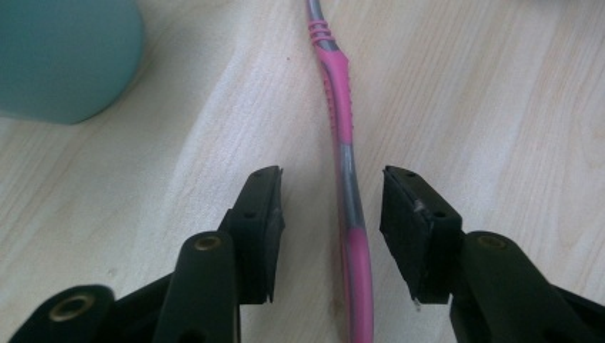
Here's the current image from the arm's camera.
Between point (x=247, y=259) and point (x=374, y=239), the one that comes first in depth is point (x=247, y=259).
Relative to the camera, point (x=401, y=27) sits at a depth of 13.6 cm.
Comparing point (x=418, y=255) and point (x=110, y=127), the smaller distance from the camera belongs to point (x=418, y=255).
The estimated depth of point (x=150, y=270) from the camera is 11.9 cm.
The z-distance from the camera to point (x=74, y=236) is 11.7 cm.
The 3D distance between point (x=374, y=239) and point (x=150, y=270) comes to 8.9 cm.
